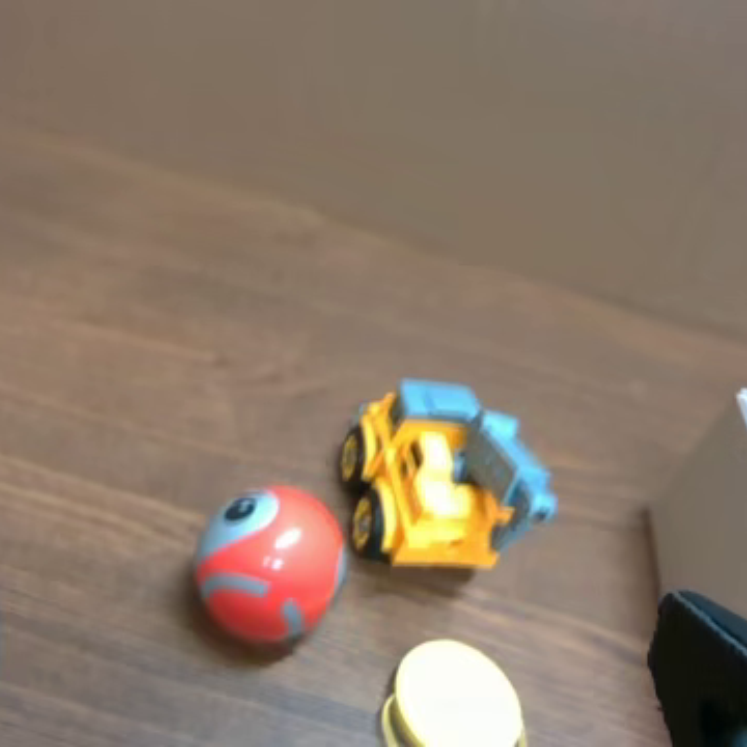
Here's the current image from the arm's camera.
How far ahead of your fingertips is the yellow toy truck, counting only the way the gripper faces? Roughly is fine. 17cm
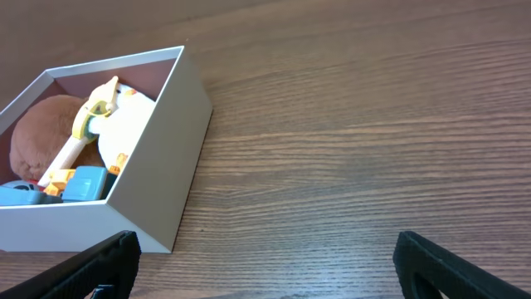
How far ahead of your fingertips is the brown plush, counting only the way the gripper faces? Roughly is fine. 18cm
